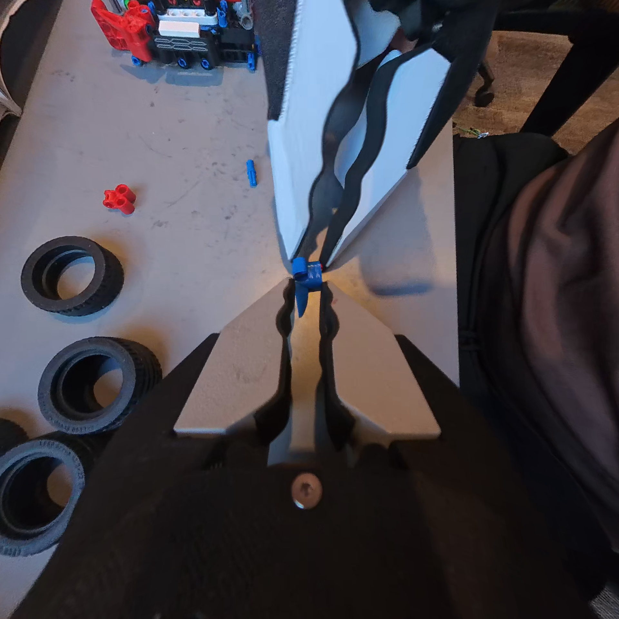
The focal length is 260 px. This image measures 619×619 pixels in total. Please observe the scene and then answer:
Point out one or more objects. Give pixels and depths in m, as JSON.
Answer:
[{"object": "bench", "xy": [167, 134], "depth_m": 0.175}]

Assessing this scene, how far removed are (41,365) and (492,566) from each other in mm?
196

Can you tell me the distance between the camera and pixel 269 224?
0.535 feet

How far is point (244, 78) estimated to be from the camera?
0.621ft

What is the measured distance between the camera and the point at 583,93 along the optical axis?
307mm

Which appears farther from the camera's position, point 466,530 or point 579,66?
point 579,66

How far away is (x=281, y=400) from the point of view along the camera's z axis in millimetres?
73

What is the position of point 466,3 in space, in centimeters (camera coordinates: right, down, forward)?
(5.9, -11.4, 9.7)

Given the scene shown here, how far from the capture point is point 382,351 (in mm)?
88

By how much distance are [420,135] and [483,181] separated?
0.657 ft

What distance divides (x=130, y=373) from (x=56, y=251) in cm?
8.5

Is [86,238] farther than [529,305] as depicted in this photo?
No

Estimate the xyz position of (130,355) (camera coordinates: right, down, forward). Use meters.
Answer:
(-0.082, 0.021, 0.119)

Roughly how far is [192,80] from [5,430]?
23.8cm

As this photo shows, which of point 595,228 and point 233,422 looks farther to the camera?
point 595,228

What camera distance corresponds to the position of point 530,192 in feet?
0.762

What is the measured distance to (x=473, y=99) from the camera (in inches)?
42.78

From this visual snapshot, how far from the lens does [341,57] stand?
98 millimetres
